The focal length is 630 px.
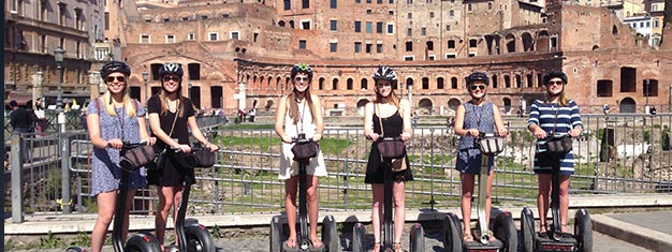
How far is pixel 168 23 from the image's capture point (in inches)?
2335

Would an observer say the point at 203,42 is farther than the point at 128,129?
Yes

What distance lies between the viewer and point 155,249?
5.75 metres

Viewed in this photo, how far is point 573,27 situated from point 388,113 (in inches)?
2084

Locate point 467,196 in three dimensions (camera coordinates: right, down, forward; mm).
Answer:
(1407, 758, 6711)

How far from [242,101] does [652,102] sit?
3299cm

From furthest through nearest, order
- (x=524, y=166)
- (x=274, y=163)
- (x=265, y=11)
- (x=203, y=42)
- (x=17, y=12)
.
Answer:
(x=265, y=11) → (x=203, y=42) → (x=17, y=12) → (x=274, y=163) → (x=524, y=166)

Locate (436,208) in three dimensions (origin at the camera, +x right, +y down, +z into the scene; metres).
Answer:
(1.44, 1.19, 8.99)

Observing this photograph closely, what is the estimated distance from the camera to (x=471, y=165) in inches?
259

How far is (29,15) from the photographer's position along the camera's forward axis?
38.5m

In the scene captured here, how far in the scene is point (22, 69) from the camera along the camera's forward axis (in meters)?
36.7

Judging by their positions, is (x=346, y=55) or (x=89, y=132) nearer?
(x=89, y=132)

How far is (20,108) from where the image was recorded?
16344 millimetres

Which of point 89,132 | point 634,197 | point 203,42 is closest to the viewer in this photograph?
point 89,132

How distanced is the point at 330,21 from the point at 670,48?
104ft

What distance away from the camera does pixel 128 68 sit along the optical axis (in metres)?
5.82

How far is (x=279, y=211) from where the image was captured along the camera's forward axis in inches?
346

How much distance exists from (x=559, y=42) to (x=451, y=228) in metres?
51.9

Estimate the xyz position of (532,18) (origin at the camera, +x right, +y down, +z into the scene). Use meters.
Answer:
(20.87, -11.37, 66.44)

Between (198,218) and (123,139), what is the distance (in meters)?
2.47

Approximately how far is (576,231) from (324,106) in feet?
182

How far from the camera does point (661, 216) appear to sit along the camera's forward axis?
27.7 feet

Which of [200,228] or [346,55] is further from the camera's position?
[346,55]
